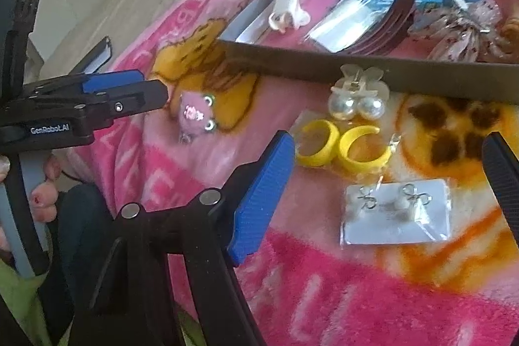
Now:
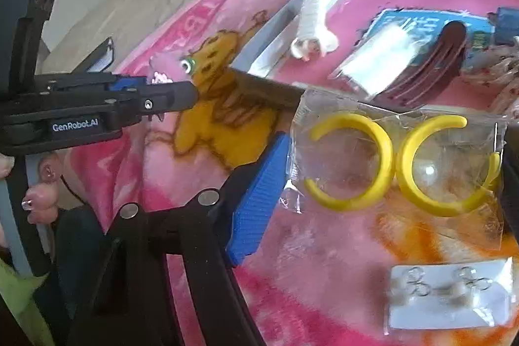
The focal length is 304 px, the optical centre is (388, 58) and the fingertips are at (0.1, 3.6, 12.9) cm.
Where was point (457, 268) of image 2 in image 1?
[401, 186]
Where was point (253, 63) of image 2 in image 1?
[237, 38]
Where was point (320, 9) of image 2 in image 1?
out of view
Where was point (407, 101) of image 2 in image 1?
[362, 55]
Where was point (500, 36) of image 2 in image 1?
[447, 3]
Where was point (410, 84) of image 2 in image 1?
[365, 43]
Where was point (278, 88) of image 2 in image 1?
[258, 51]
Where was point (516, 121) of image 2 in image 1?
[450, 63]
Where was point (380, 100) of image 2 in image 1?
[340, 56]
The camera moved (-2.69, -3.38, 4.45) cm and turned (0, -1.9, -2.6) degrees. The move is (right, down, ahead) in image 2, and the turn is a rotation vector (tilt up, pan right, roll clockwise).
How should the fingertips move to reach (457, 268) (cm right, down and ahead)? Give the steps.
Match in image 1: (401, 186)
Lens distortion: too large to triangulate
Estimated depth ≈ 13.1 cm
Right of the camera ≈ 3.7 cm
Down from the camera ≈ 11.2 cm
Offset = (right, down, depth) - fingertips = (3.7, 11.2, 13.1) - (0.1, 3.6, 12.9) = (3.6, 7.6, 0.2) cm
Would closing now pinch that exact spot? no
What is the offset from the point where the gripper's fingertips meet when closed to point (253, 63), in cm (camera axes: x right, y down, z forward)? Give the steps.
Match in image 1: (237, 38)
Lens distortion: too large to triangulate
Estimated depth ≈ 25.9 cm
Right of the camera ≈ -12.3 cm
Down from the camera ≈ 0.4 cm
Offset = (right, down, depth) - fingertips = (-12.3, 0.4, 25.9) - (0.1, 3.6, 12.9) = (-12.4, -3.2, 13.0) cm
Would closing now pinch that exact spot? no
